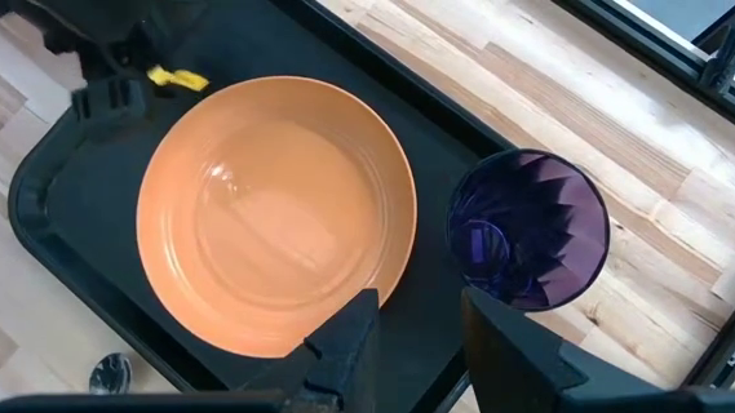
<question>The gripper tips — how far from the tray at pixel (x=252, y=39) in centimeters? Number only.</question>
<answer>40.9</answer>
